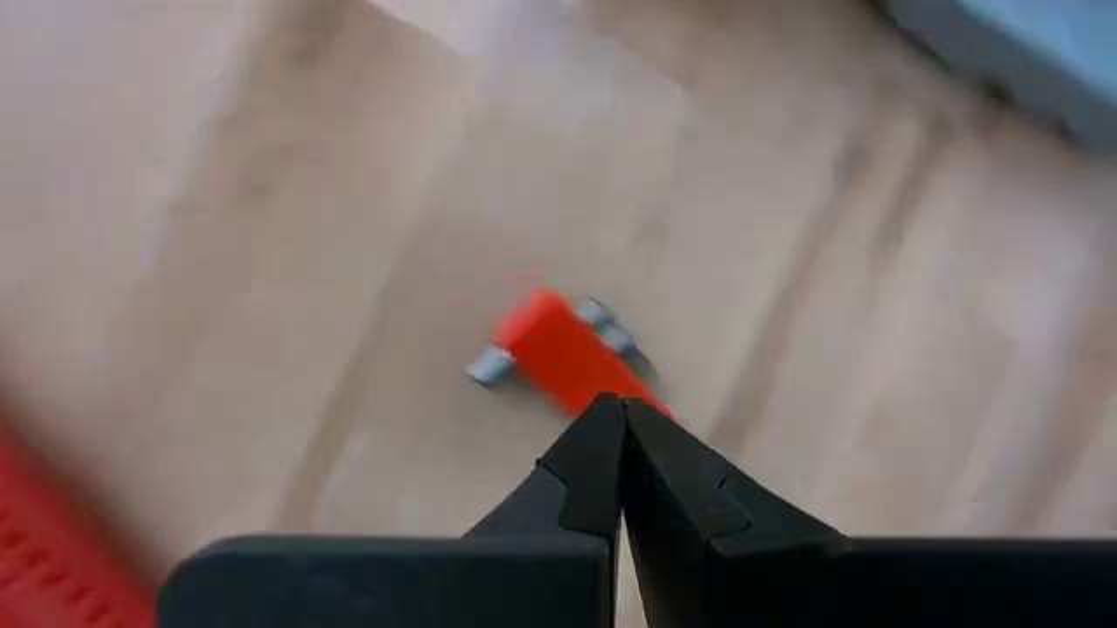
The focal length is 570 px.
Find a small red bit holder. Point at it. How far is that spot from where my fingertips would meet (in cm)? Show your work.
Where the fingertips would meet: pixel (615, 418), depth ~ 11.0 cm
Small red bit holder: pixel (555, 346), depth ~ 11.8 cm
Ahead = object depth - fingertip depth = 11.8 - 11.0 = 0.8 cm
Right of the fingertips ~ -1.2 cm
Down from the fingertips ~ -1.3 cm
Straight-line distance = sqrt(ahead**2 + right**2 + down**2) = sqrt(0.8**2 + (-1.2)**2 + (-1.3)**2) = 1.9 cm
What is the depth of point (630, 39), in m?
0.127
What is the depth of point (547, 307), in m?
0.117
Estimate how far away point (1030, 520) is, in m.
0.176
